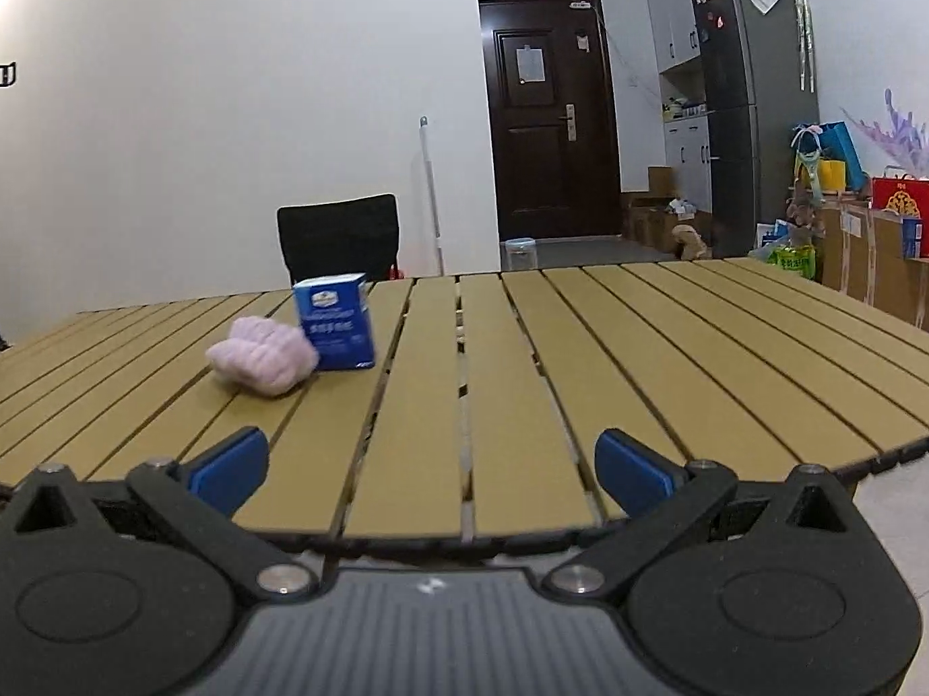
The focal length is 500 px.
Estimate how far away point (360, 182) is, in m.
1.848
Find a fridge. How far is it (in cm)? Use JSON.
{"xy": [756, 112], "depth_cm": 210.8}
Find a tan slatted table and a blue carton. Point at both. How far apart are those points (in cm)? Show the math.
Tan slatted table: at (634, 354), depth ≈ 37.7 cm
Blue carton: at (335, 324), depth ≈ 39.0 cm
Difference across the image ≈ 23.9 cm
Depth difference = 39.0 − 37.7 = 1.3 cm
Straight-line distance = √(difference across the image² + depth difference²) = √(23.9² + 1.3²) = 23.9 cm
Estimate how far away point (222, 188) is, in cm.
186.4
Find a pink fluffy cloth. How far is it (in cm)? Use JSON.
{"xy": [265, 354], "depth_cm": 35.0}
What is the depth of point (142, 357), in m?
0.490
